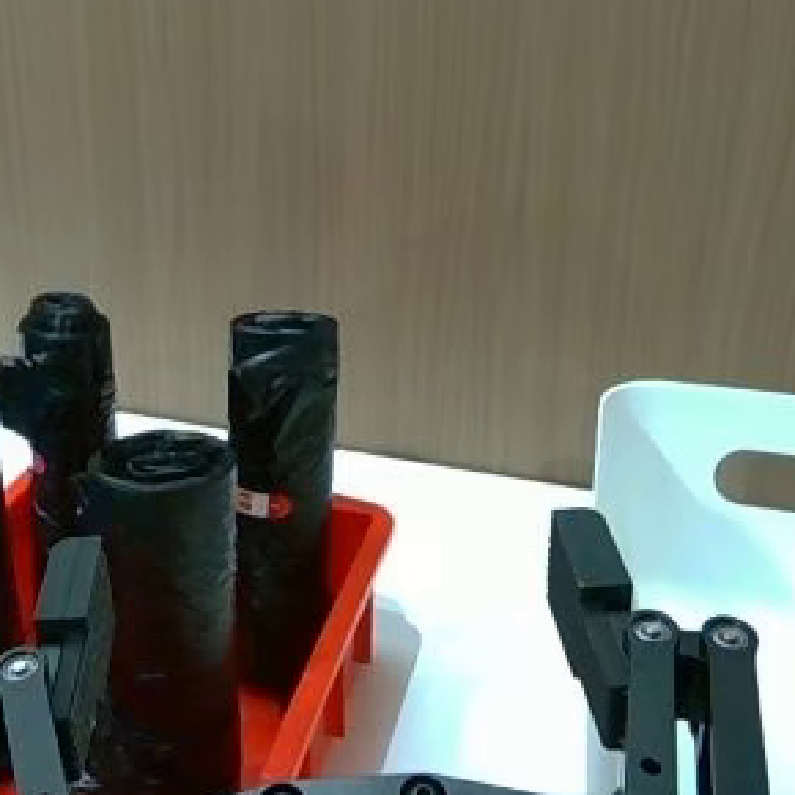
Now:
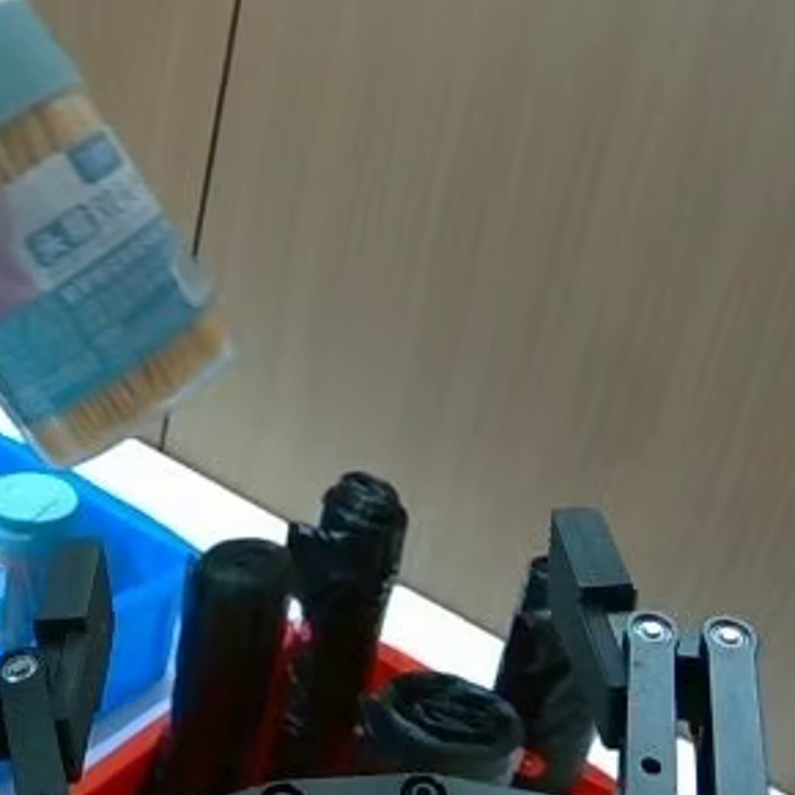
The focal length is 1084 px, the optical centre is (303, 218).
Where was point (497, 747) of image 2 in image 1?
[211, 474]
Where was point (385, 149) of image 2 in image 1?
out of view
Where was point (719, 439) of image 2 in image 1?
[400, 183]
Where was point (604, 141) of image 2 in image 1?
out of view
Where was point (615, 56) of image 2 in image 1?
out of view
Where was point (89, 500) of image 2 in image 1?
out of view
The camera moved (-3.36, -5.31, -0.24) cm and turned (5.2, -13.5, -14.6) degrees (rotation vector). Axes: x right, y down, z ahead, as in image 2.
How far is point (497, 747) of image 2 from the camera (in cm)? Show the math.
In image 1: (211, 474)
Lens distortion: small
Corrected for the turn = (211, 474) rotated by (-5.2, 13.5, 14.6) degrees = (390, 580)
Parallax in y = 580 - 747 = -167 px
Pixels from centre = 580 - 218 = 362 px
Depth = (focal length * move down - pixels from centre * move ahead) / parallax = (1084 * (-5.31) - 362 * (-0.24)) / (-167) = (-5756.04 - (-86.88)) / (-167) = -5669.16 / (-167) = 33.9 cm
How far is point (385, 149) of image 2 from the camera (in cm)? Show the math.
In image 1: out of view, so can't triangulate
Estimated depth ~ 66.7 cm
